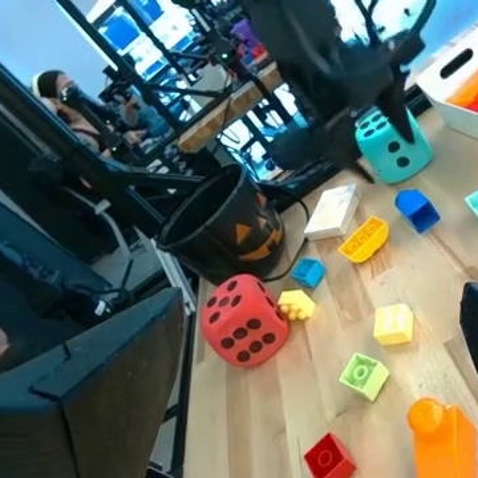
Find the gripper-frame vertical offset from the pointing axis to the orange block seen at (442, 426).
down by 17.0 cm
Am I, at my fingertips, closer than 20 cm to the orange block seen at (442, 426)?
nope
